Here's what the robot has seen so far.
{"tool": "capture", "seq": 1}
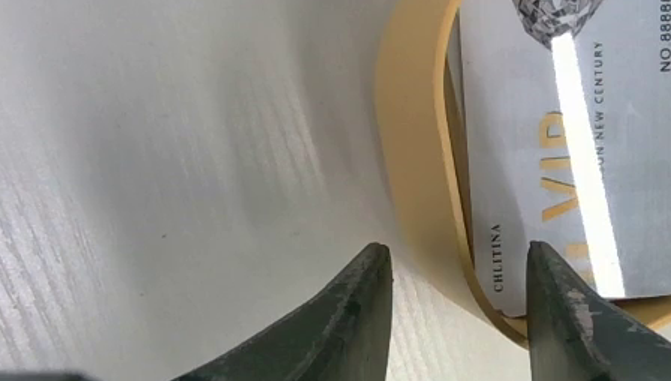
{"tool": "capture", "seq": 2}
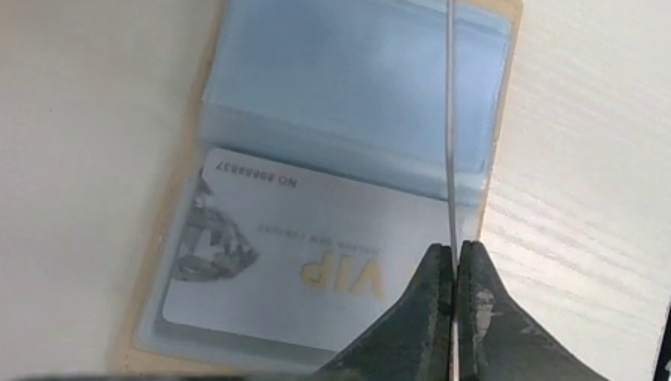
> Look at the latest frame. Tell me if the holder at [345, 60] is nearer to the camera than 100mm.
no
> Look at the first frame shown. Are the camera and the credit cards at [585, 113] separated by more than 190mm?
no
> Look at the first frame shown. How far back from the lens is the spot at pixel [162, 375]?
158mm or so.
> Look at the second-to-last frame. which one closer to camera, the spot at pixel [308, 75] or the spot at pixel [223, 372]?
the spot at pixel [223, 372]
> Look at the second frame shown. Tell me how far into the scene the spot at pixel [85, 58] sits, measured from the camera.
That's 221mm.
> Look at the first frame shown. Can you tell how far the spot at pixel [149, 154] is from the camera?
151mm or so.
